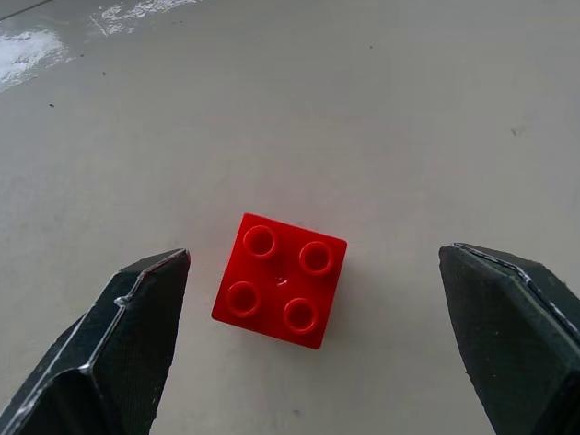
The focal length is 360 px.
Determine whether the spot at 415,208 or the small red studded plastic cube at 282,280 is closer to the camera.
The small red studded plastic cube at 282,280 is nearer the lens.
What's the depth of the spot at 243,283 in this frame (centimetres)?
Close to 10.2 centimetres.
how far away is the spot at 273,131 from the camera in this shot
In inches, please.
5.8 inches from the camera.
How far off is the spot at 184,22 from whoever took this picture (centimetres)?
Roughly 16.1 centimetres from the viewpoint.
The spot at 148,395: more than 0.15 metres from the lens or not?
No.
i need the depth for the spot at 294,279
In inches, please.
4.1 inches, roughly.
